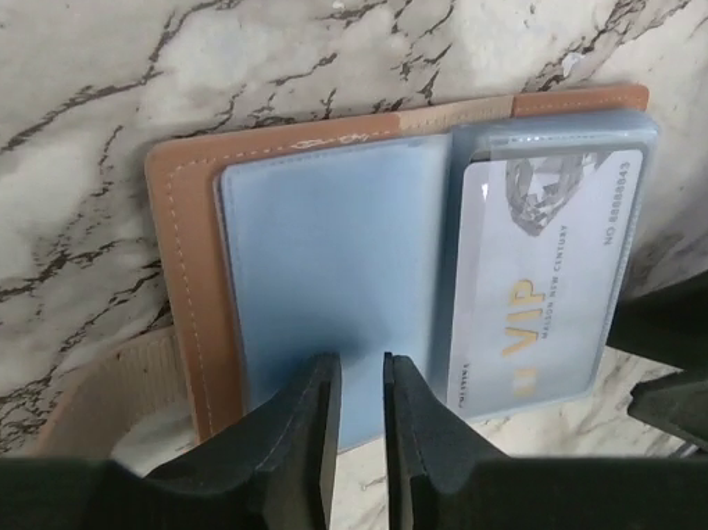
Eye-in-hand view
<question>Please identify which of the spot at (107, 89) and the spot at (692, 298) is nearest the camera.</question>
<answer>The spot at (107, 89)</answer>
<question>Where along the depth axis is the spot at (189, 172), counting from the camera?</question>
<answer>Approx. 0.110 metres</answer>
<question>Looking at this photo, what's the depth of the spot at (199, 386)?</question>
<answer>Approx. 0.129 metres</answer>
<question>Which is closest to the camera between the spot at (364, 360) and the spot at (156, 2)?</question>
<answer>The spot at (156, 2)</answer>
